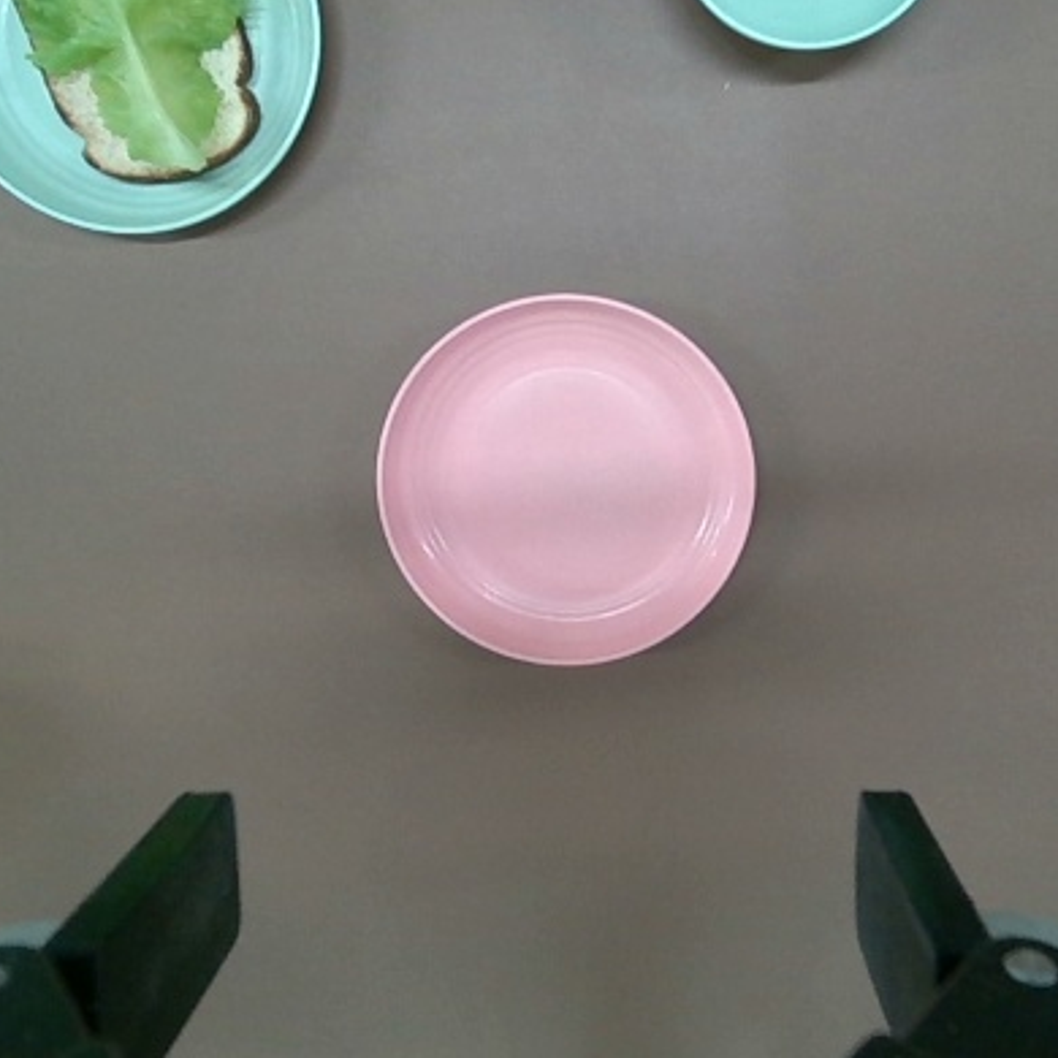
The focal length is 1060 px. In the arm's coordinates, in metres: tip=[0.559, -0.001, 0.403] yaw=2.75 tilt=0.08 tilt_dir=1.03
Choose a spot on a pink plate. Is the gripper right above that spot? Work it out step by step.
Pink plate: pixel (568, 446)
Spot straight below the gripper: (606, 408)
Error right in the image ~ -0.021 m
Error up in the image ~ -0.020 m
Image right, in the arm's axes = (cos(yaw), sin(yaw)) = (cos(2.75), sin(2.75)) = (-0.924, 0.382)
Image up, in the arm's axes = (-sin(yaw), cos(yaw)) = (-0.382, -0.924)
Move = error right * image right + error up * image up = -0.021 * (-0.924, 0.382) + (-0.020) * (-0.382, -0.924) = (0.027, 0.010) m
New position = tip + move = (0.559, -0.001) + (0.027, 0.010) = (0.586, 0.009) m
Distance to move = sqrt(0.027**2 + 0.010**2) = 0.029 m
Lined up (within 0.02 m)? 0.029 >= 0.02, so no
